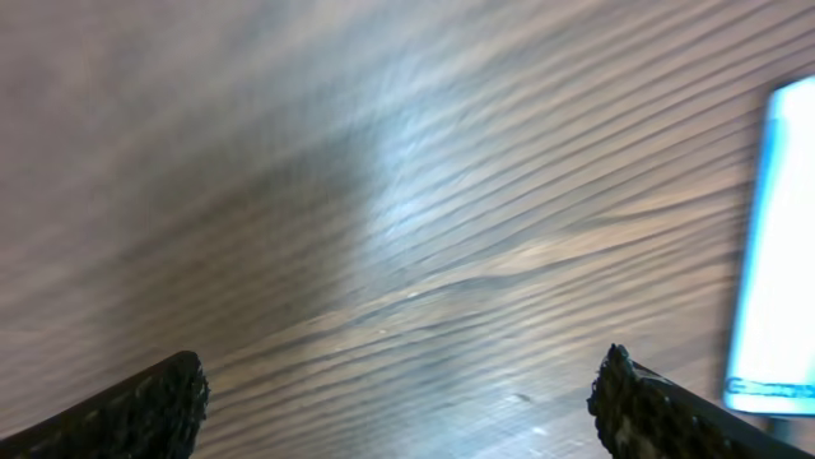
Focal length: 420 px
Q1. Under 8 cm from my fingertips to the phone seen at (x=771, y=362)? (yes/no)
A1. no

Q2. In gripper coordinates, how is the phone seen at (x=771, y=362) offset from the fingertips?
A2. right by 17.3 cm / down by 7.0 cm / forward by 7.7 cm

